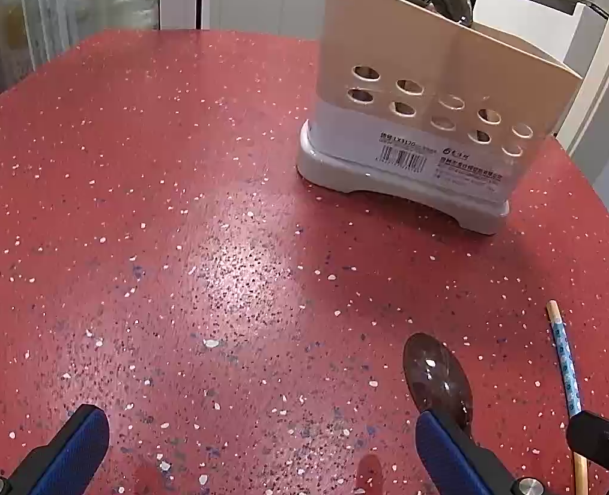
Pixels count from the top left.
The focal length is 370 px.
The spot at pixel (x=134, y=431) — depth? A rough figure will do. The spot at pixel (x=134, y=431) sits about 0.12 m away.
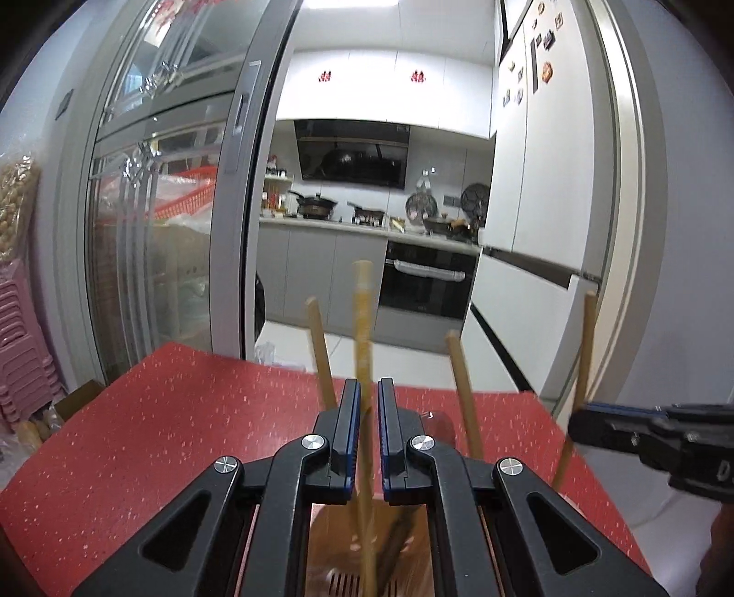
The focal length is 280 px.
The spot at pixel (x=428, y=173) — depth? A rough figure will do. The spot at pixel (x=428, y=173) sits about 2.08 m away.
